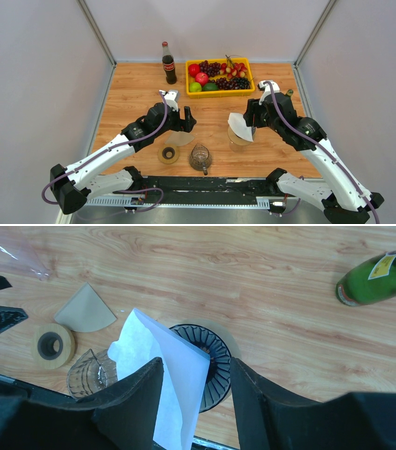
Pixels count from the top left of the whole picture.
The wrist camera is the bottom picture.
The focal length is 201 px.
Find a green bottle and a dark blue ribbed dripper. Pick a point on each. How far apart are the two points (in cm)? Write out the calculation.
Green bottle: pixel (366, 284), depth ≈ 29.3 cm
Dark blue ribbed dripper: pixel (217, 366), depth ≈ 24.1 cm
Offset in the image plane ≈ 25.3 cm
Depth offset = 29.3 − 24.1 = 5.2 cm
Distance = √(offset in the image plane² + depth offset²) = √(25.3² + 5.2²) = 25.8 cm
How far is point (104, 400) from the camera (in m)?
0.070
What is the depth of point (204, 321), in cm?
40.9
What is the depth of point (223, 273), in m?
0.409
